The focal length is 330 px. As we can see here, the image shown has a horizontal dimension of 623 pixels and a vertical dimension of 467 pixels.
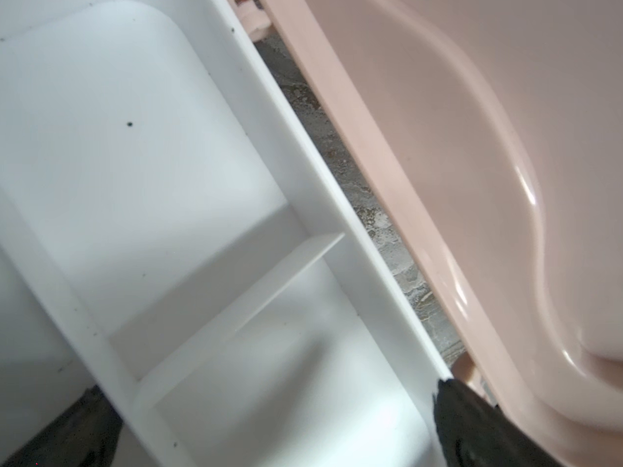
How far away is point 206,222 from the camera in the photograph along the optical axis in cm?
10.7

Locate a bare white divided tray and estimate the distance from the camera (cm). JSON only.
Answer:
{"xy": [125, 182], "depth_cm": 9.6}

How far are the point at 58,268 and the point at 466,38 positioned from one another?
0.127 m

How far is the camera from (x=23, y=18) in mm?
82

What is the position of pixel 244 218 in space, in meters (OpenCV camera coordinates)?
(-0.024, -0.005, 0.113)

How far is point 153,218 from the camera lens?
0.327 ft

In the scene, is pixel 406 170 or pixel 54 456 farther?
pixel 406 170

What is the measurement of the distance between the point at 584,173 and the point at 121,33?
13.5cm

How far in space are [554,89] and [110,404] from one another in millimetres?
136

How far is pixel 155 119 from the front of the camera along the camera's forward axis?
99 mm

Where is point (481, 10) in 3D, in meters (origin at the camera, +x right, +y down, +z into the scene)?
(0.042, -0.052, 0.083)

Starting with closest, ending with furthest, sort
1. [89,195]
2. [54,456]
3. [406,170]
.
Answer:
[54,456] < [89,195] < [406,170]

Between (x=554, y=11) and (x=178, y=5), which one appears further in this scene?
(x=178, y=5)

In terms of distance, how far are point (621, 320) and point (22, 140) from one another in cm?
17.3

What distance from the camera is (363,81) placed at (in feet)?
0.344

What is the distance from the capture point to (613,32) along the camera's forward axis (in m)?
0.073

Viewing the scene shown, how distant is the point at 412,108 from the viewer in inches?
4.00

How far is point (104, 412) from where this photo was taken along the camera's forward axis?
85mm
